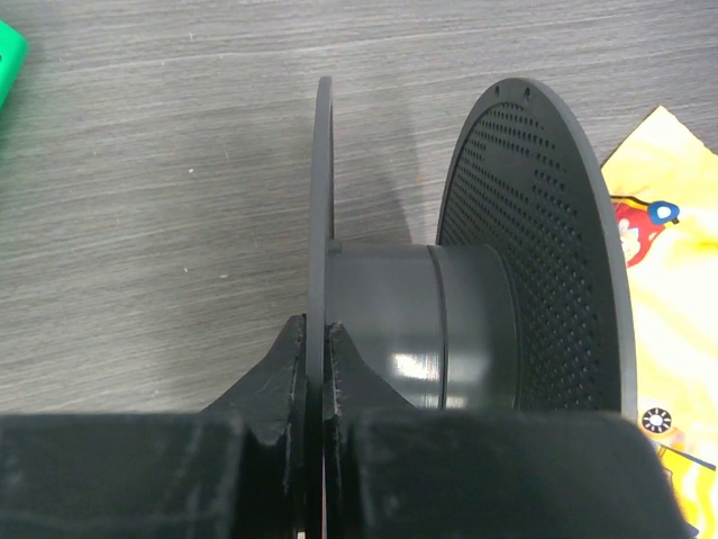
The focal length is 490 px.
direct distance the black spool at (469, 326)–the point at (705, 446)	10 inches
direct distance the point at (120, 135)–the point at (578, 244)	10 inches
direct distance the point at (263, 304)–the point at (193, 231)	2 inches
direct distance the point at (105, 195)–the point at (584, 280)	10 inches
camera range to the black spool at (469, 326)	7 inches
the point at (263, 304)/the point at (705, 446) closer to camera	the point at (263, 304)
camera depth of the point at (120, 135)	11 inches
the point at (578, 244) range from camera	6 inches
